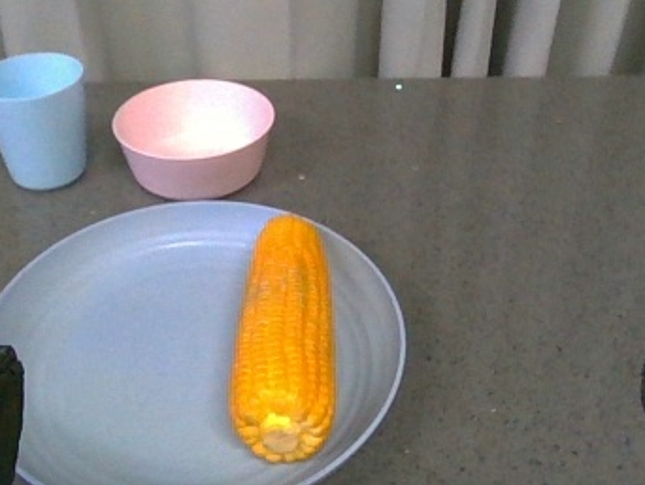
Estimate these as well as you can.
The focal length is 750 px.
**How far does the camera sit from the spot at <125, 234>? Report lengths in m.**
0.468

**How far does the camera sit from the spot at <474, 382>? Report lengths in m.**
0.411

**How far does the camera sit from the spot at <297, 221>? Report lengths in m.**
0.455

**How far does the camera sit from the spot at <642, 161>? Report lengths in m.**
0.602

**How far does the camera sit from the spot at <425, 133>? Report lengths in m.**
0.629

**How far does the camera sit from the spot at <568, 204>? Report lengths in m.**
0.549

